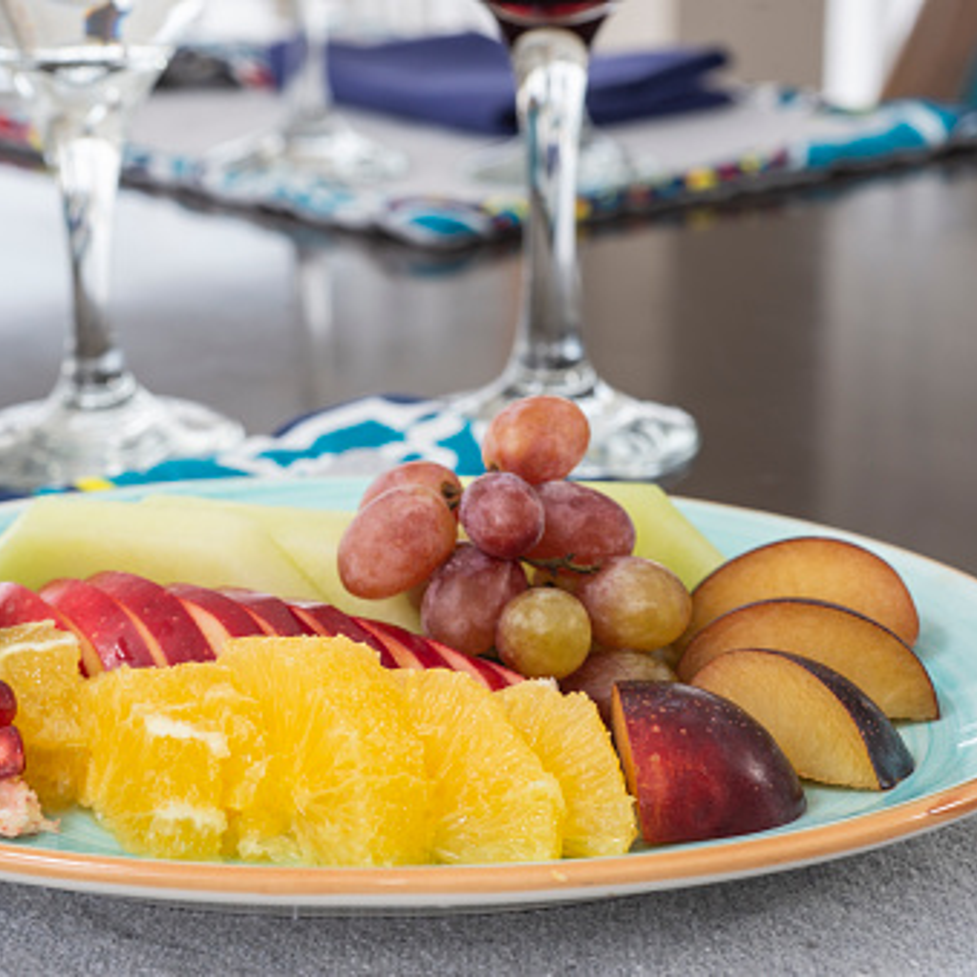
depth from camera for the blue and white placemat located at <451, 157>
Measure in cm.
113 cm
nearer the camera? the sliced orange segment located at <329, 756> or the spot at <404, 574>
the sliced orange segment located at <329, 756>
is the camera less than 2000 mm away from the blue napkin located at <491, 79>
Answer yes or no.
yes
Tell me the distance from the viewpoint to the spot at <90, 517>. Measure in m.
0.60 m
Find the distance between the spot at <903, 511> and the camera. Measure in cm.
70 cm
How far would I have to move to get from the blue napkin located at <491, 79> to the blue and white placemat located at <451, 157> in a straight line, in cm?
8 cm
